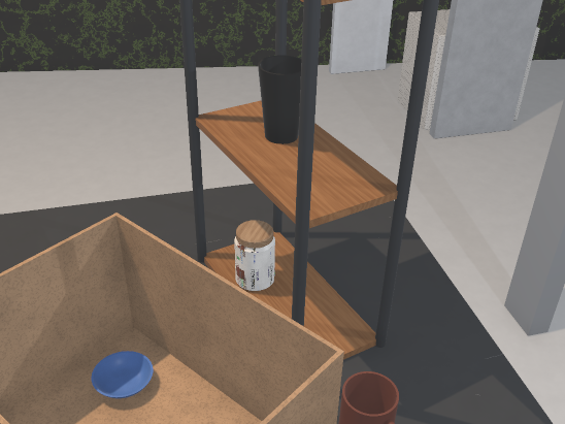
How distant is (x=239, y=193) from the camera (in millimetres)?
1393

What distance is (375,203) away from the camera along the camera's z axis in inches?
34.18

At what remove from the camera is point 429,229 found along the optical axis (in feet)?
9.00

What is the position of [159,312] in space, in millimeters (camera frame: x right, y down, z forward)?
(-182, 147, 979)

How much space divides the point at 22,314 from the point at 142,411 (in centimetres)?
21.2

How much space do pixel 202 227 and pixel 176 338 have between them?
0.24m

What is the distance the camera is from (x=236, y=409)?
93.3 centimetres

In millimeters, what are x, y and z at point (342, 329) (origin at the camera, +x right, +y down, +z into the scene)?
(96, 187, 1054)

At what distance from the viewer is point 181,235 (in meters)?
1.27

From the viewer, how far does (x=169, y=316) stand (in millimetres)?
963

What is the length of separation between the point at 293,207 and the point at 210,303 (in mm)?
168

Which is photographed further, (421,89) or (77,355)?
(77,355)

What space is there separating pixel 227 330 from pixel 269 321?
98 mm

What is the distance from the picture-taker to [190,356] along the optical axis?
975 mm

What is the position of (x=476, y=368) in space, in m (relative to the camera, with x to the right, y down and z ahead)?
(0.296, 0.239, 1.007)

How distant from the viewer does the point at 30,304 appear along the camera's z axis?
34.70 inches

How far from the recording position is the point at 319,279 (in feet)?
3.79

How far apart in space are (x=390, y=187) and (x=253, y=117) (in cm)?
27.4

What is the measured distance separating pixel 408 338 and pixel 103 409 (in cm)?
47.5
